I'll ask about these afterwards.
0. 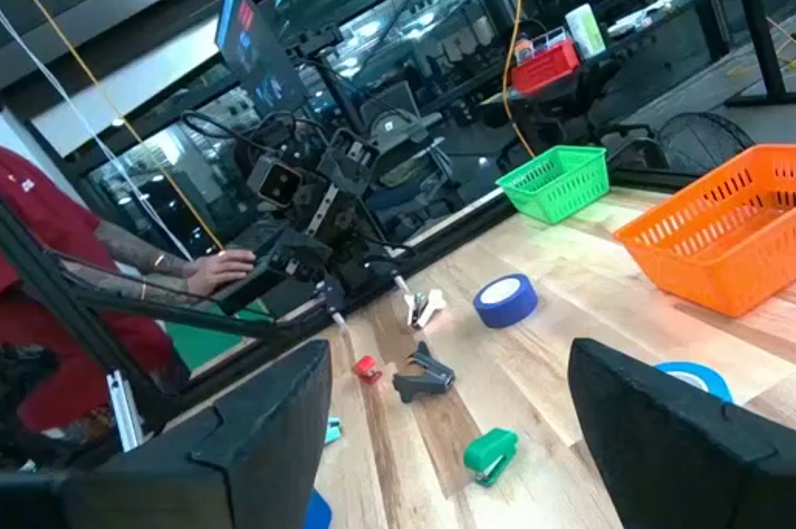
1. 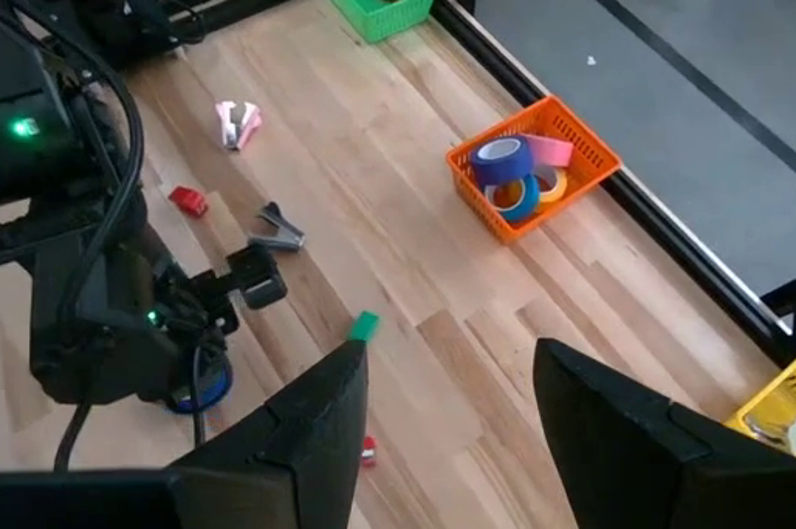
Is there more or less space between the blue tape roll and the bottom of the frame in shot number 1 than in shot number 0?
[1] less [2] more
2
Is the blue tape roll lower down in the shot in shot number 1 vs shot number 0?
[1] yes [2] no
2
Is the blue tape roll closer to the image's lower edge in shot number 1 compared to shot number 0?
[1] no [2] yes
1
